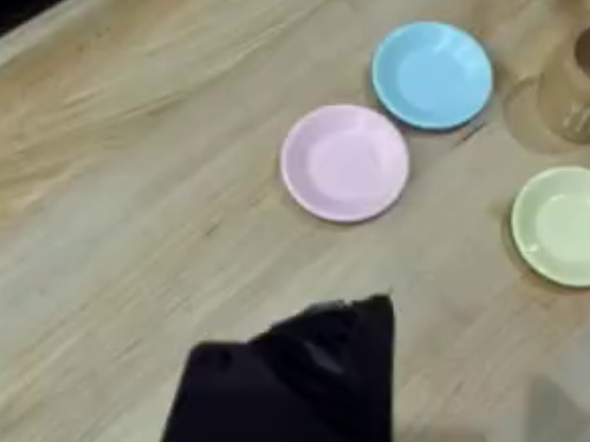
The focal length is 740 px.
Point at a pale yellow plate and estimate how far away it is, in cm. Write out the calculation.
Pixel: (576, 226)
Edges: (573, 167), (573, 286)
Span in the image = 286 - 167 = 119 px
True span ≈ 7.9 cm
Depth = focal length · true span / span in the image = 740 · 7.9 / 119 = 49.1 cm
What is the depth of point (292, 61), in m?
0.487
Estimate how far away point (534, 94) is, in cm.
49.7
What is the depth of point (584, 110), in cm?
45.2
